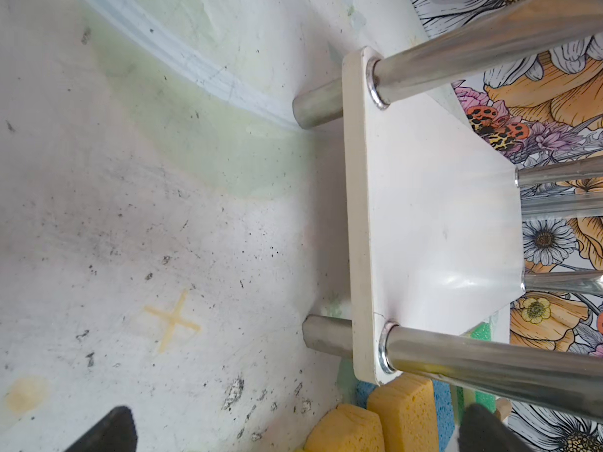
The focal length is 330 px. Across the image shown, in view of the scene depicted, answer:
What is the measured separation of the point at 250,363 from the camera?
20.8cm

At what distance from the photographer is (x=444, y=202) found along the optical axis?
29.8cm

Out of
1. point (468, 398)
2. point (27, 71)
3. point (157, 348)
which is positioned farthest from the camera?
point (468, 398)

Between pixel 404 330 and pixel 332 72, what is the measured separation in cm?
21.2

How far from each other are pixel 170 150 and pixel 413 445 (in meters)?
0.273

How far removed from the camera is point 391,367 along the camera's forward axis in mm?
201

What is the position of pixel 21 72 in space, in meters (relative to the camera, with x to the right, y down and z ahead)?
(-0.113, -0.058, 0.136)

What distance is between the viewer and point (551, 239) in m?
0.823

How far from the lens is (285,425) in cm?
22.6

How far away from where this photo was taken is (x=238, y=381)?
0.656 ft

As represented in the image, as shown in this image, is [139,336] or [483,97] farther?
[483,97]

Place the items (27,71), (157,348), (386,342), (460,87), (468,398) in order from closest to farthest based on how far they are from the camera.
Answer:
1. (27,71)
2. (157,348)
3. (386,342)
4. (468,398)
5. (460,87)

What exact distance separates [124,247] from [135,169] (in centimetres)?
3.7

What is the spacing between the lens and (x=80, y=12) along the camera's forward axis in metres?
0.153

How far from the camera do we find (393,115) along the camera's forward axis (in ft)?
0.765

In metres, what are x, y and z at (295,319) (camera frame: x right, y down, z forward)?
(-0.005, 0.064, 0.240)

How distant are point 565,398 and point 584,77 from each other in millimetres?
581

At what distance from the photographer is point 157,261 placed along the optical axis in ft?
0.556

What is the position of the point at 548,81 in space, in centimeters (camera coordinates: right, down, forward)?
(40.2, -21.9, 55.0)

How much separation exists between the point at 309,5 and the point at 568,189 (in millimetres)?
821

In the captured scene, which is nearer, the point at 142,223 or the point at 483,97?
the point at 142,223

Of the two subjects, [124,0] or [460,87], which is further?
[460,87]

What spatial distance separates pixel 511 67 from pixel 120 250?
0.622 m
